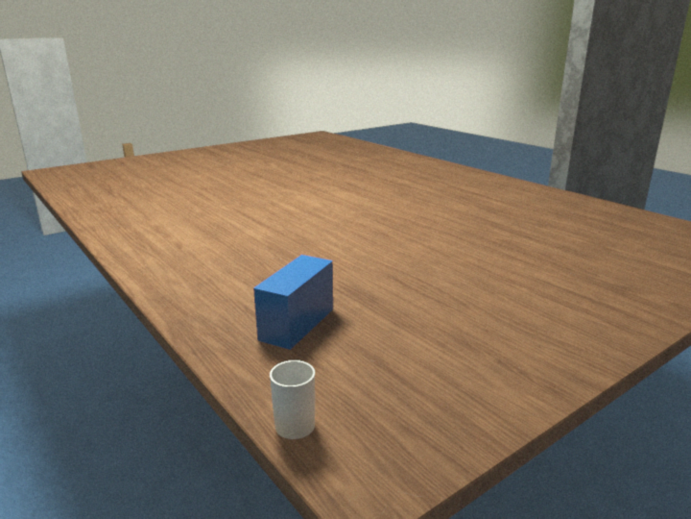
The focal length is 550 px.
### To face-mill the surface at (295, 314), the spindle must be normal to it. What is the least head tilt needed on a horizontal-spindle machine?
0°

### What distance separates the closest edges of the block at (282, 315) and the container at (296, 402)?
140 mm

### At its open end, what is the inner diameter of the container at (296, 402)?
47 mm

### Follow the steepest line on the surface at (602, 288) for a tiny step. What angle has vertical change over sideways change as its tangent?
0°

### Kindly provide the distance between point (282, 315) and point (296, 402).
196 mm

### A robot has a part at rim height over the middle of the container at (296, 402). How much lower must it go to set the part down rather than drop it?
68 mm

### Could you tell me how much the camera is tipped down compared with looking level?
23°

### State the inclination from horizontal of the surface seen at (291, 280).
0°

